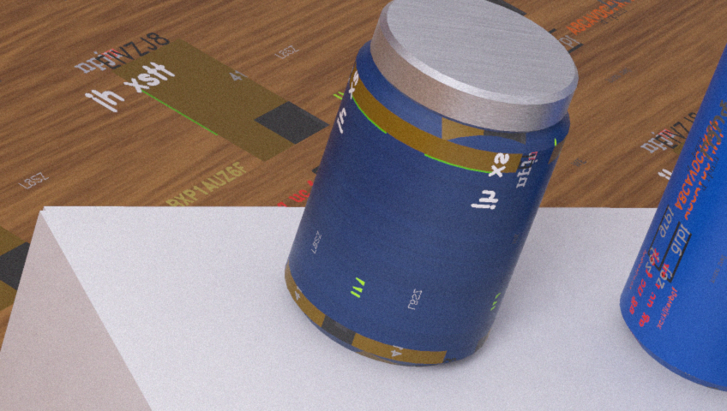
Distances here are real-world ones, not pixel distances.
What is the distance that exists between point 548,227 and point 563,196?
67.7 cm

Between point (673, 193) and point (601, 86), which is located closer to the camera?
point (673, 193)

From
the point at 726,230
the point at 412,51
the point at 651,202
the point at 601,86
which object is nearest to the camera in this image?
the point at 412,51

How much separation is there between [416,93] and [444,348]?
0.335ft

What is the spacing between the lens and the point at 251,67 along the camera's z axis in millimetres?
1774

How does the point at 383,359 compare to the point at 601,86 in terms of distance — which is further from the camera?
the point at 601,86

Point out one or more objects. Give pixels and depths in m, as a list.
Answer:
- jar [431, 180]: 0.913 m

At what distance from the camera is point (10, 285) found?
1.478 m

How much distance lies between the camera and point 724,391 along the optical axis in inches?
39.80

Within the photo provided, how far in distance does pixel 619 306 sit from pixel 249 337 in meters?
0.169

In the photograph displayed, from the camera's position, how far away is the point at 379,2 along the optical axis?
1.912 meters

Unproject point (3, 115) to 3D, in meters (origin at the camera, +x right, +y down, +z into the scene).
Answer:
(-0.219, -0.055, 1.628)

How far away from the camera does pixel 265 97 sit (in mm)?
1745

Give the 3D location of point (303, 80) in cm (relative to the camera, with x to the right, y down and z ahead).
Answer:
(-4.0, -8.3, 177.9)

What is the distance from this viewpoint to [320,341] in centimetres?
95.8

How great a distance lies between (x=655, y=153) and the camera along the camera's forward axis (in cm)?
184.2

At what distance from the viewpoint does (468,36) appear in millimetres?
931

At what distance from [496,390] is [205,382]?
11.4 centimetres
